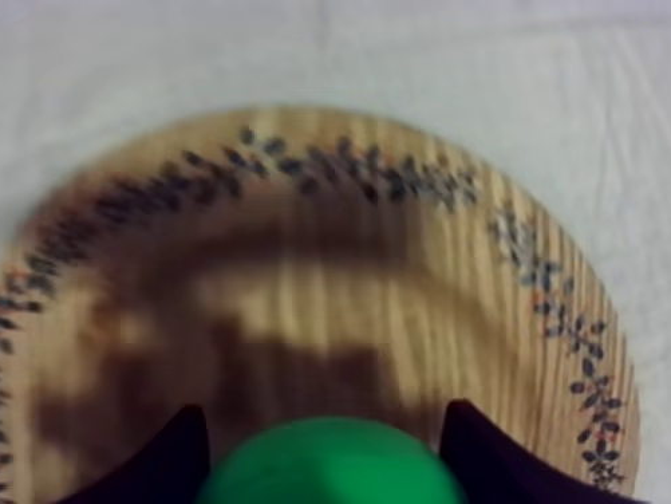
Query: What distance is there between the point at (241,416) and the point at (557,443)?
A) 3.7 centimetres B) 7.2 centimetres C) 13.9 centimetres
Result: C
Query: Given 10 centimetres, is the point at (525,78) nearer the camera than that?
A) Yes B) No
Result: B
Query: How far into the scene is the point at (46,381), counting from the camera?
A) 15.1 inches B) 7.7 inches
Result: B
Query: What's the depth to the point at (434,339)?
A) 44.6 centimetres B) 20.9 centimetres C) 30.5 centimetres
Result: B
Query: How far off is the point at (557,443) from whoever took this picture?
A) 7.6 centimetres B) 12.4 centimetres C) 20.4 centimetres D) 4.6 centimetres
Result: C
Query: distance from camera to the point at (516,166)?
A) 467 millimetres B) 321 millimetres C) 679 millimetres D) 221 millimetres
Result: D
